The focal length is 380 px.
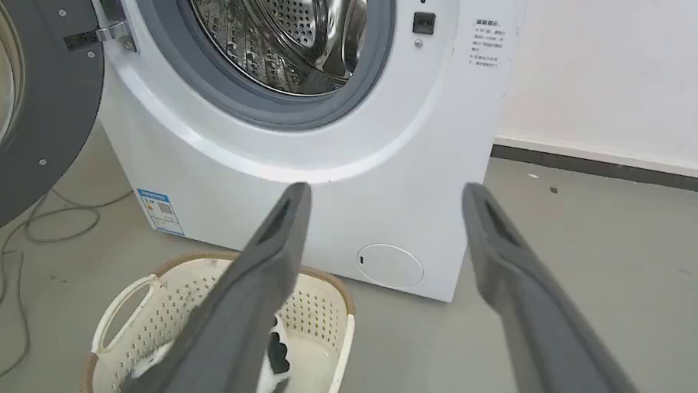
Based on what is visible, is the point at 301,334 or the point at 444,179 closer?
the point at 444,179

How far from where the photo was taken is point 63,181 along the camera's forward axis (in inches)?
38.92

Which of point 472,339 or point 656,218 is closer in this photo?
point 472,339

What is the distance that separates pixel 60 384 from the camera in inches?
23.63

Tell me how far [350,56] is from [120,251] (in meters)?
0.639

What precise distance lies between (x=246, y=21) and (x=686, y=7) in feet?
3.037

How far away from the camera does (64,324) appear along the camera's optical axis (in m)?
0.681

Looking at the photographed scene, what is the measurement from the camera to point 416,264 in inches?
23.99

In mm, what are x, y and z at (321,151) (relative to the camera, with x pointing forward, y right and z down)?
(539, -39, -66)

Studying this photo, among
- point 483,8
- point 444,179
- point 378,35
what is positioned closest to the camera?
point 483,8

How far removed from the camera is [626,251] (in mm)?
750

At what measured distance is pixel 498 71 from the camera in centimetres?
37.0

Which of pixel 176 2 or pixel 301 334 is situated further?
pixel 301 334

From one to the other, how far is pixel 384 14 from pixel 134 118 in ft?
1.417

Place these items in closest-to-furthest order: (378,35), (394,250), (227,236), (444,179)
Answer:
(378,35)
(444,179)
(394,250)
(227,236)

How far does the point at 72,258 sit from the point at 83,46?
0.500 meters

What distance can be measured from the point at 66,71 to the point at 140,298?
1.404 ft

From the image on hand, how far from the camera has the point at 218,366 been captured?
6.6 cm

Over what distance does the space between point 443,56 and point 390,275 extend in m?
0.386

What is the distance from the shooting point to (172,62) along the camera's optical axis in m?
0.530

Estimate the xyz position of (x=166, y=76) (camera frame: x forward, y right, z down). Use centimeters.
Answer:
(54.7, -26.3, -17.4)

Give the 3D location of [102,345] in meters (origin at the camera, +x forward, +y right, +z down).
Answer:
(0.479, -0.299, 0.181)

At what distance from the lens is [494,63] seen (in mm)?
367
